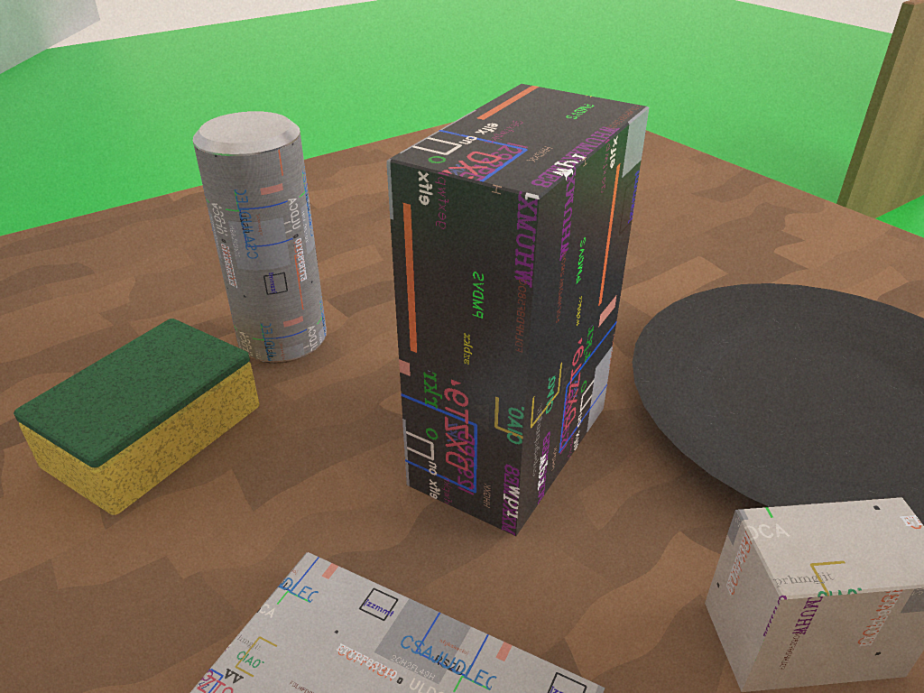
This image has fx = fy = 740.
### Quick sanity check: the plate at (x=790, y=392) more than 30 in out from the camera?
no

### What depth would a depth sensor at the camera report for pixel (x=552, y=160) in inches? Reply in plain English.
The distance from the camera to pixel (x=552, y=160) is 10.1 in.

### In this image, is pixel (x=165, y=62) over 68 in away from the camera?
yes

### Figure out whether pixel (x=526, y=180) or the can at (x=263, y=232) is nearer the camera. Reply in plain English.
Of the can at (x=263, y=232) and pixel (x=526, y=180), the camera is closer to pixel (x=526, y=180).

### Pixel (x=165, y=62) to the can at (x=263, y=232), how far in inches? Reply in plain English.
As the crow flies, pixel (x=165, y=62) to the can at (x=263, y=232) is 150.3 in.

